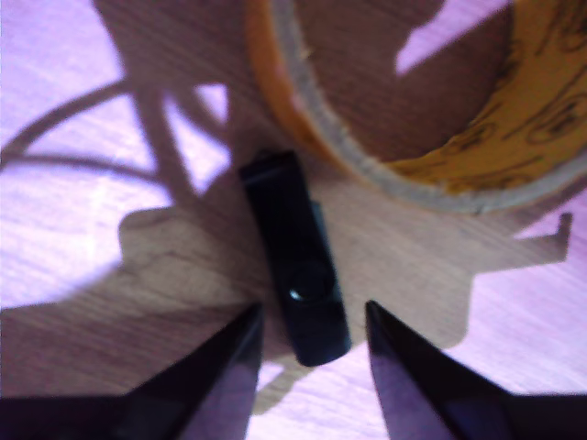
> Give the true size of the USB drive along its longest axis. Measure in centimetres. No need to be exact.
~7 cm
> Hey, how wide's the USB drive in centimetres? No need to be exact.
~2 cm
